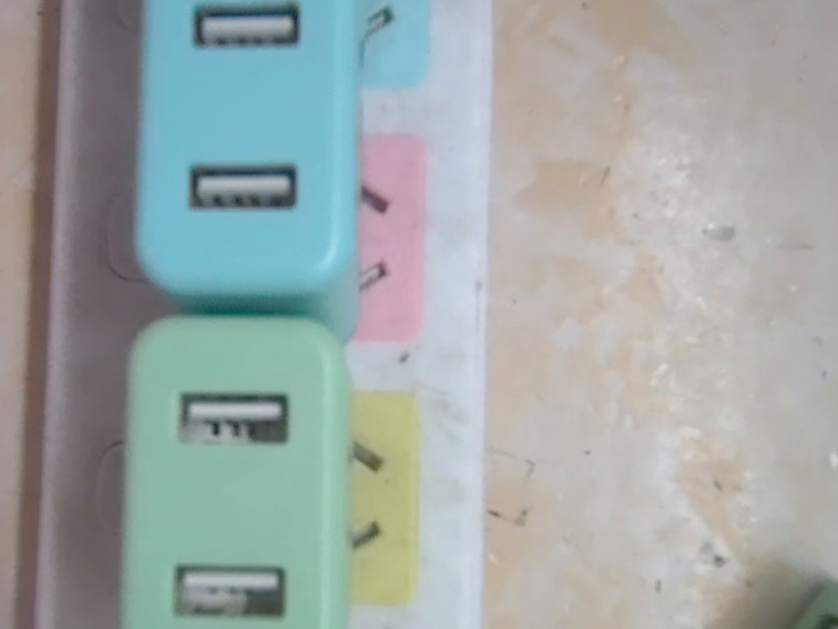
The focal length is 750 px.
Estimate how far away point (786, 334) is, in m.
0.155
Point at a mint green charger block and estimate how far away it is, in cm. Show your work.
Pixel: (231, 505)
Endpoints: (123, 505), (349, 509)
Span in the image = sqrt((349 - 123)^2 + (509 - 505)^2) = 226 px
Actual span: about 2.5 cm
Distance = focal length * actual span / span in the image = 750 * 2.5 / 226 = 8.3 cm
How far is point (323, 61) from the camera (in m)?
0.086
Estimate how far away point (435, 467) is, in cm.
12.8
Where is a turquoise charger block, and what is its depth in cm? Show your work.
Pixel: (242, 119)
Endpoints: (139, 134), (358, 138)
Span in the image = sqrt((358 - 139)^2 + (138 - 134)^2) = 219 px
Actual span: about 2.5 cm
Distance = focal length * actual span / span in the image = 750 * 2.5 / 219 = 8.6 cm
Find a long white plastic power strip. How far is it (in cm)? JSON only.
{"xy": [455, 94], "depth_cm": 13.1}
